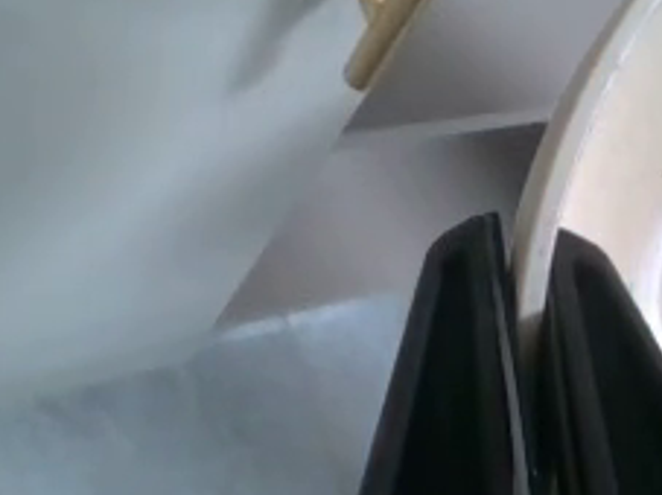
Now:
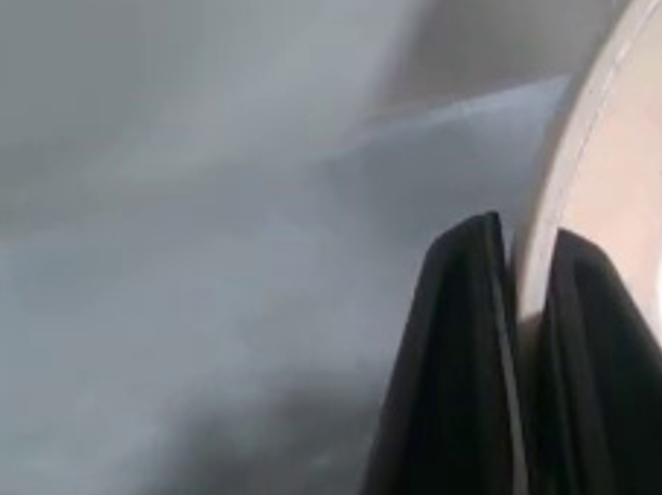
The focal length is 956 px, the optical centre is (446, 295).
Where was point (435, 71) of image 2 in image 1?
[276, 288]
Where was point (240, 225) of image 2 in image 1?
[83, 429]
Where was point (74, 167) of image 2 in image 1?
out of view
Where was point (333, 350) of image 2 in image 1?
out of view
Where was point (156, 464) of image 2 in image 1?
out of view
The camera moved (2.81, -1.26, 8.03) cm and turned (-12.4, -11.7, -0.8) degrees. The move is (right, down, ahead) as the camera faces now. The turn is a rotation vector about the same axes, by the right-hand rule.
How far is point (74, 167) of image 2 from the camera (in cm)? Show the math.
In image 1: out of view, so can't triangulate
Estimated depth ~ 47.7 cm
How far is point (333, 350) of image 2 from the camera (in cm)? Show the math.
In image 1: out of view, so can't triangulate
Estimated depth ~ 74.2 cm
